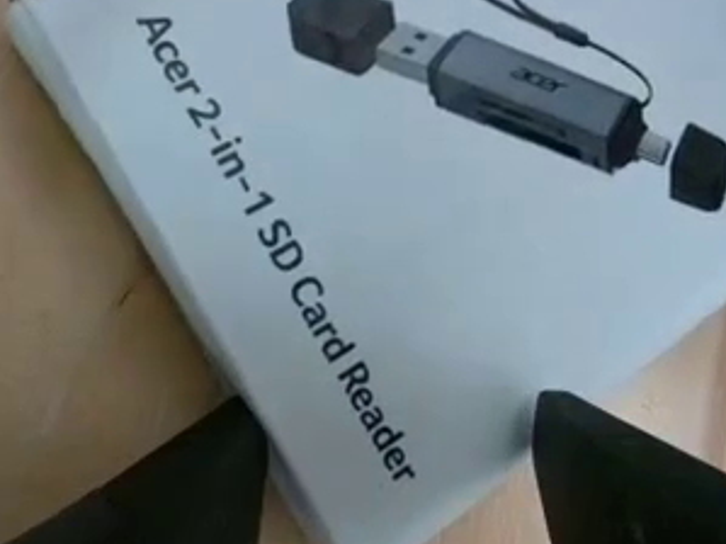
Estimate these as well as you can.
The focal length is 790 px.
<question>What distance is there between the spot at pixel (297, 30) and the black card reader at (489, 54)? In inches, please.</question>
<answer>1.0 in.</answer>
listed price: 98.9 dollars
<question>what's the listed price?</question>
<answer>98.9 dollars</answer>
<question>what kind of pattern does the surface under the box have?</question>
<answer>light wood grain</answer>
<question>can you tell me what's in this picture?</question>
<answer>a white acer 2-in-1 sd card reader box lies on a light wooden surface, with two dark gripper fingers at the bottom of the view.</answer>
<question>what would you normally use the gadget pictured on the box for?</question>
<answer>reading sd memory cards</answer>
